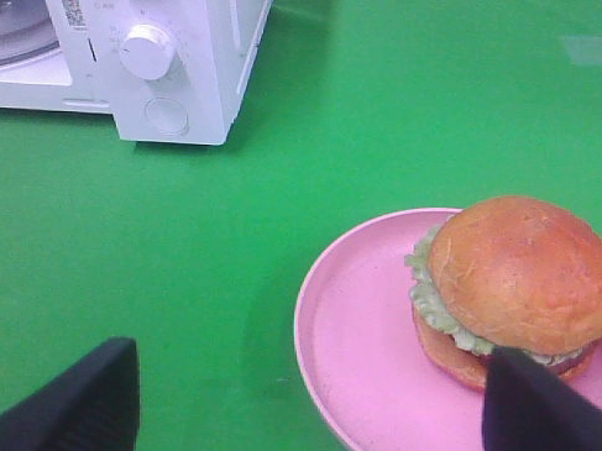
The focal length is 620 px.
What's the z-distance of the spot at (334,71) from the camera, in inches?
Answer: 24.5 inches.
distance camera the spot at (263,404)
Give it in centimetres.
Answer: 38.3 centimetres.
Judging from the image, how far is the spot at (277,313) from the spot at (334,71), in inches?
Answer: 11.7 inches.
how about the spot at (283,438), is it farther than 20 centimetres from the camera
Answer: Yes.
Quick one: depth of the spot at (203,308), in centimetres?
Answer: 43.2 centimetres.
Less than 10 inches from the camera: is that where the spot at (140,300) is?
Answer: No.
